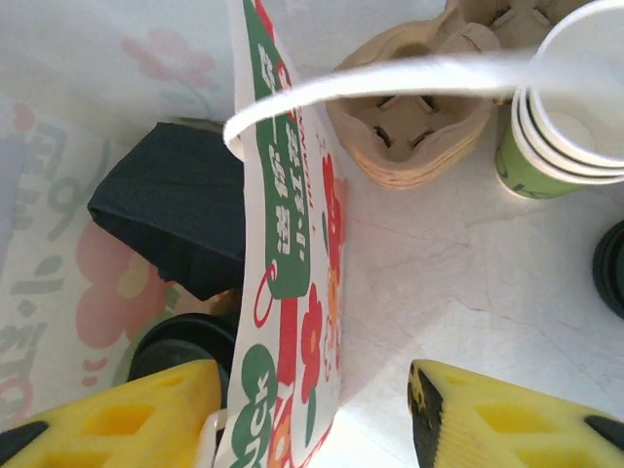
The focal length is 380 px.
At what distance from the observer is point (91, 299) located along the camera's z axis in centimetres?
21.4

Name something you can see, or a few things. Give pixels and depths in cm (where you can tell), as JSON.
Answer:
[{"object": "round black lid", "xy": [180, 341]}, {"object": "printed side wall", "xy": [292, 244], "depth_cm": 12.7}]

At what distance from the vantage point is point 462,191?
13.13 inches

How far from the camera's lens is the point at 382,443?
12.77 inches

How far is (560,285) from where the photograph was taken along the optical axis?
0.307 metres

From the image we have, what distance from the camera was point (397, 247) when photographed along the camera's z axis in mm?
341

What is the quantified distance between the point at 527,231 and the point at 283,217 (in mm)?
278

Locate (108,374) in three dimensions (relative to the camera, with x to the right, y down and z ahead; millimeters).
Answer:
(-119, 84, 228)

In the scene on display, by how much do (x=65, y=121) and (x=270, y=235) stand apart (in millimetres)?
148

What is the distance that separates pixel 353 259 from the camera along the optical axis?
0.349m

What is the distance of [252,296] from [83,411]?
0.038 metres

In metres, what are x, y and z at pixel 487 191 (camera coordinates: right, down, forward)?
(0.155, -0.038, 0.329)

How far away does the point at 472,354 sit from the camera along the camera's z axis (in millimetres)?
316

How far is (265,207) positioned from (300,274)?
0.045 m

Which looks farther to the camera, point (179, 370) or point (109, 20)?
point (109, 20)

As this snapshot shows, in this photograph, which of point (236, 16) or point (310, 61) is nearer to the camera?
point (236, 16)

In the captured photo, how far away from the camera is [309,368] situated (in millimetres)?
153

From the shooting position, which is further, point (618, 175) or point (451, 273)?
point (451, 273)
